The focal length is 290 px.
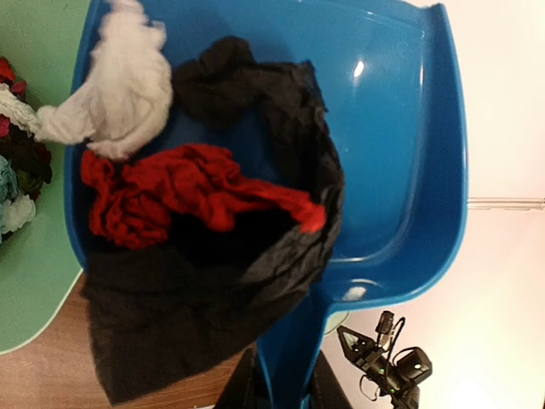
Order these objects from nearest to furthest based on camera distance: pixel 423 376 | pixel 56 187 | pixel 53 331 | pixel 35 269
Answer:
pixel 35 269 < pixel 56 187 < pixel 53 331 < pixel 423 376

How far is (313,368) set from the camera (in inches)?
2.81

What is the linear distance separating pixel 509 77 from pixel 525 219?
62.2 cm

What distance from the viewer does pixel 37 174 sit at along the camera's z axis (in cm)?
20.9

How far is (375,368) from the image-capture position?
0.527 m

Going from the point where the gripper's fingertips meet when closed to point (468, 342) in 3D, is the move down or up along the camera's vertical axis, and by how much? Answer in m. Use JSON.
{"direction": "down", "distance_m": 0.356}

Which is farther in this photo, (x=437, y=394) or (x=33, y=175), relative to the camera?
(x=437, y=394)

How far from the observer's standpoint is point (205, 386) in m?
0.565

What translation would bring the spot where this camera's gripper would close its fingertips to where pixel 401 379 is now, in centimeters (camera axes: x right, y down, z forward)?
(26.2, 30.7, 41.8)

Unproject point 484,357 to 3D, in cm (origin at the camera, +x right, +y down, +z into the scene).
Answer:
(64.2, 45.4, 66.6)

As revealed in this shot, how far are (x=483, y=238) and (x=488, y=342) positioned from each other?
1.168 ft

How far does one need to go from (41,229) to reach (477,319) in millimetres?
1048

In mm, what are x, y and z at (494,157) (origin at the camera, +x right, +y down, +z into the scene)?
(621, -161, 661)

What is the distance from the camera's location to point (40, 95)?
0.203 metres

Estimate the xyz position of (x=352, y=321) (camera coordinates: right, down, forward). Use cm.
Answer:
(24.5, 36.8, 90.6)

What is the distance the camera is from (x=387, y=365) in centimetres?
53.1

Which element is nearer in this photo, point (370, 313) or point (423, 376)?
point (423, 376)

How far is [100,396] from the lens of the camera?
0.334 m

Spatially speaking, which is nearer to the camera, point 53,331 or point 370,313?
point 53,331

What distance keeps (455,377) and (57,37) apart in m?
1.121

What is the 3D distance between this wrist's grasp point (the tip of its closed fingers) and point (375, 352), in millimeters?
535

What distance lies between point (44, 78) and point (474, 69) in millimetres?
684

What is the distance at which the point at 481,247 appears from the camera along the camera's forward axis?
32.16 inches

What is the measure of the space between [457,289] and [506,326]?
21.9cm

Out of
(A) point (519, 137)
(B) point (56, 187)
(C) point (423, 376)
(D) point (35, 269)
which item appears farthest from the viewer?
(A) point (519, 137)

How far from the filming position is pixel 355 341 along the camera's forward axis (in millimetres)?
561

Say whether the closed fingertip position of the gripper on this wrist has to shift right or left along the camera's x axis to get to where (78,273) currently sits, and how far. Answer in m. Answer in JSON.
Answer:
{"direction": "left", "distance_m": 0.107}
